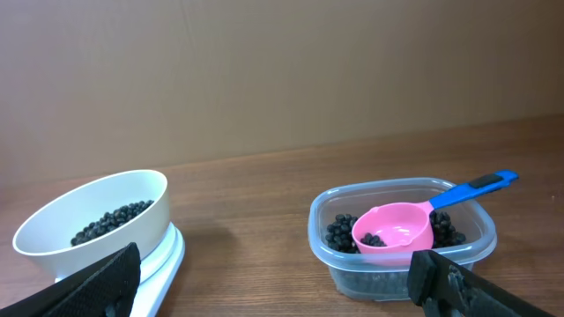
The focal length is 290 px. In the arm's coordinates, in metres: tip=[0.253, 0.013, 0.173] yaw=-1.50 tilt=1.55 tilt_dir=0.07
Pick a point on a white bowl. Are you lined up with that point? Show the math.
White bowl: at (48, 230)
Where the gripper would land, going straight down: below the picture
Offset right in the picture: about -0.309 m
Offset up in the picture: about 0.205 m
Picture right, in the arm's axes = (cos(yaw), sin(yaw)) = (cos(-1.50), sin(-1.50)) = (0.071, -0.997)
Picture up, in the arm's axes = (-sin(yaw), cos(yaw)) = (0.997, 0.071)
Move = offset right * picture right + offset up * picture up = -0.309 * (0.071, -0.997) + 0.205 * (0.997, 0.071) = (0.182, 0.323) m
Goal = tip + move = (0.253, 0.013) + (0.182, 0.323) = (0.435, 0.336) m
Distance to move = sqrt(0.182^2 + 0.323^2) = 0.371 m
Lined up (within 0.02 m)? 0.371 >= 0.02, so no
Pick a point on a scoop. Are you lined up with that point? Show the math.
Scoop: at (397, 220)
Where the gripper would land, going straight down: below the picture
Offset right in the picture: about 0.098 m
Offset up in the picture: about 0.163 m
Picture right, in the arm's axes = (cos(yaw), sin(yaw)) = (cos(-1.50), sin(-1.50)) = (0.071, -0.997)
Picture up, in the arm's axes = (-sin(yaw), cos(yaw)) = (0.997, 0.071)
Move = offset right * picture right + offset up * picture up = 0.098 * (0.071, -0.997) + 0.163 * (0.997, 0.071) = (0.169, -0.086) m
Goal = tip + move = (0.253, 0.013) + (0.169, -0.086) = (0.422, -0.073) m
Distance to move = sqrt(0.169^2 + (-0.086)^2) = 0.190 m
Lined up (within 0.02 m)? 0.190 >= 0.02, so no
